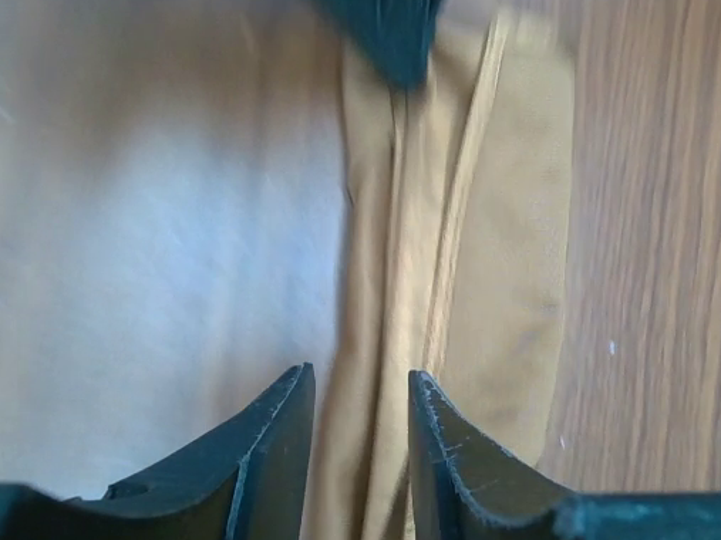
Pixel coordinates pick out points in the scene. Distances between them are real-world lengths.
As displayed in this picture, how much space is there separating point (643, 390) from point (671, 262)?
64 millimetres

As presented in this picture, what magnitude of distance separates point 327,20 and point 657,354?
0.213 meters

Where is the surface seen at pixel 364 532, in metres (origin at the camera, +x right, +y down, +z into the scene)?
(0.002, 0.101, 0.208)

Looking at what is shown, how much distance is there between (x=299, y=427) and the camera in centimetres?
12.0

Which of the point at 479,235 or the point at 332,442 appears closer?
the point at 332,442

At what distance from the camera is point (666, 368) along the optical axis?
0.252 meters

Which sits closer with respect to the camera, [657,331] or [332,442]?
[332,442]

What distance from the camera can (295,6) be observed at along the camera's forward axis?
23.9 centimetres

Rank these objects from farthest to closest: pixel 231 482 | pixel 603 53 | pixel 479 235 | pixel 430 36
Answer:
pixel 603 53, pixel 479 235, pixel 430 36, pixel 231 482

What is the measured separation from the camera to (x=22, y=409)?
200 millimetres

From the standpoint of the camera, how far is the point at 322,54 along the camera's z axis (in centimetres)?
23.9

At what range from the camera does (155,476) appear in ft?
0.255

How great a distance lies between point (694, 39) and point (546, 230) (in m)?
0.139

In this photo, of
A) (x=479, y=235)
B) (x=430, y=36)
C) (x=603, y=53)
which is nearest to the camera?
(x=430, y=36)

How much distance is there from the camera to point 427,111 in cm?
24.2

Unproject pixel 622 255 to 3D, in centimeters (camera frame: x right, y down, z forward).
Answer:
(12.3, -0.7, 25.5)

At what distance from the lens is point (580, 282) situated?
24.9 centimetres

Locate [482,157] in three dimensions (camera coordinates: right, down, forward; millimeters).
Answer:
(54, -49, 243)

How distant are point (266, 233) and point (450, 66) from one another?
0.358 feet

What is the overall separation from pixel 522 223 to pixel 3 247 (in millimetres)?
205

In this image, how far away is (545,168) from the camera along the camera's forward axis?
249mm

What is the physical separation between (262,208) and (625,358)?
0.176 m
